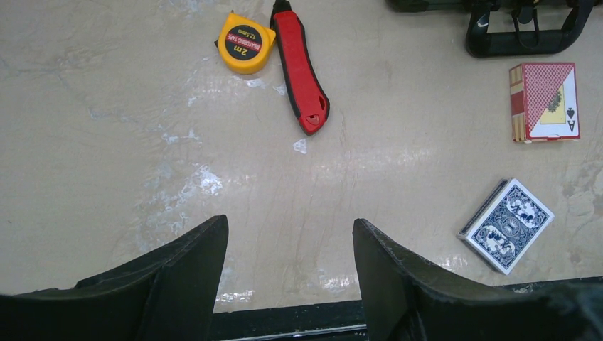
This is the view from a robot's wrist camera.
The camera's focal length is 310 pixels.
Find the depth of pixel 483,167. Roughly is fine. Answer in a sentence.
The camera is separated from pixel 483,167 by 36 cm.

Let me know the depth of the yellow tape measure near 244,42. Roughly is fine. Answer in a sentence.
The estimated depth of the yellow tape measure near 244,42 from the camera is 33 cm.

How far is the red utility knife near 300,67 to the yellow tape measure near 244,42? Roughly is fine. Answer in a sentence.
distance from the red utility knife near 300,67 to the yellow tape measure near 244,42 is roughly 7 cm

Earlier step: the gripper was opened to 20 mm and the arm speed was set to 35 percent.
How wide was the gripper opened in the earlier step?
The gripper was opened to 20 mm.

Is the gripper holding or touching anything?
No, the gripper's jaws are open and nothing is between them.

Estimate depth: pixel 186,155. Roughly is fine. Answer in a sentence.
From the viewpoint of this photo, pixel 186,155 is 34 cm away.

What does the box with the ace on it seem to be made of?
Thin printed cardboard

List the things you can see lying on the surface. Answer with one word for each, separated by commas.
tape, knife, cards, clamp

